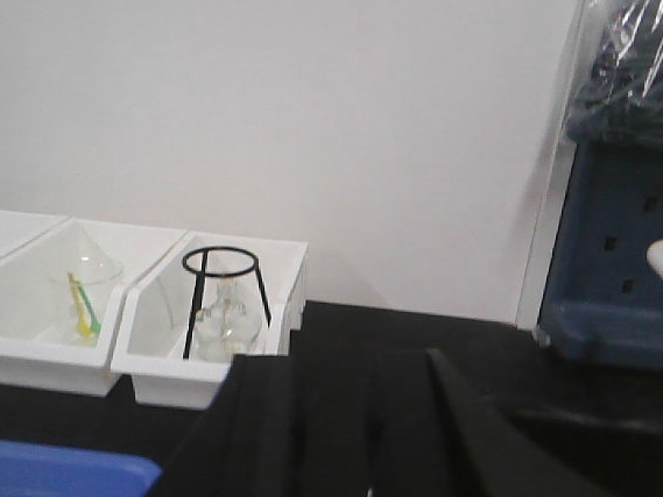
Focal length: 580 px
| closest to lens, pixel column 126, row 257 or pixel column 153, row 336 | Pixel column 153, row 336. |
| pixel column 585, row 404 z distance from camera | 63.4 cm. |
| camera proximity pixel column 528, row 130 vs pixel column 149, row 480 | Pixel column 149, row 480. |
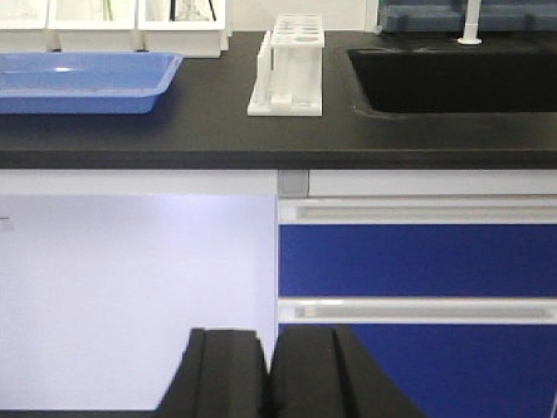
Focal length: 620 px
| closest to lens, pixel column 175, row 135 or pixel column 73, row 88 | Pixel column 175, row 135. |
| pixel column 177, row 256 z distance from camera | 119.9 cm. |
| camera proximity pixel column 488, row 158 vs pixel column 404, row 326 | Pixel column 488, row 158. |
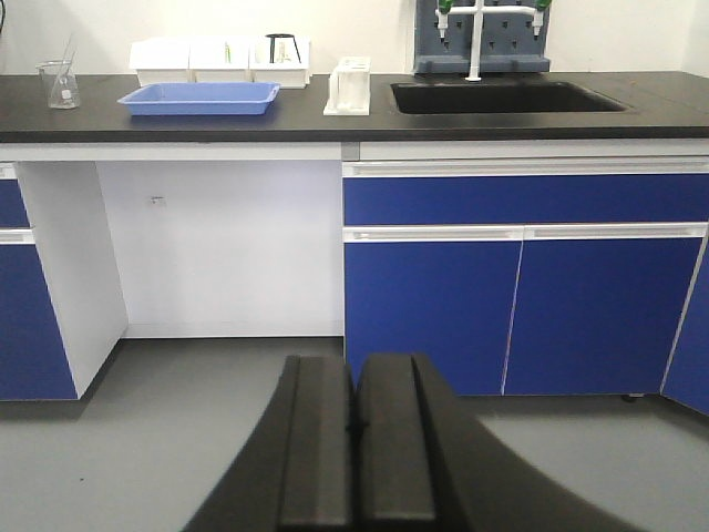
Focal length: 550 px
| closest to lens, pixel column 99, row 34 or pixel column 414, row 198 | Pixel column 414, row 198. |
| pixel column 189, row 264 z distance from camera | 161.5 cm. |
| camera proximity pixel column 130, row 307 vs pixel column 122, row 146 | Pixel column 122, row 146. |
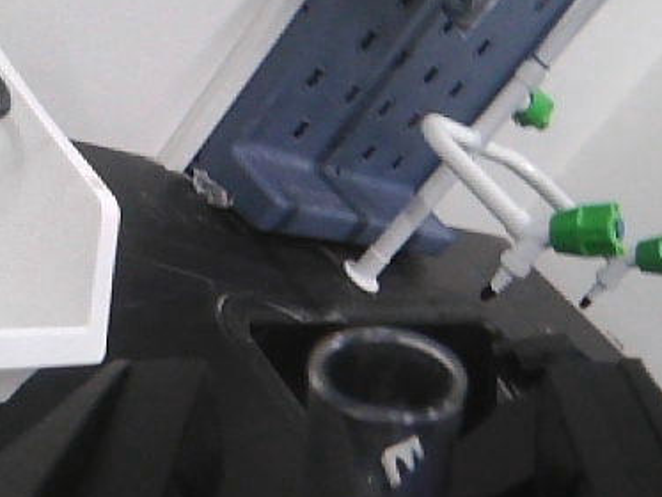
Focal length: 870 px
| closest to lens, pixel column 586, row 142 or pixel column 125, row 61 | Pixel column 125, row 61. |
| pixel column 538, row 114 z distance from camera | 83.1 cm. |
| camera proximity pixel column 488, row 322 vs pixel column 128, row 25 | Pixel column 128, row 25. |
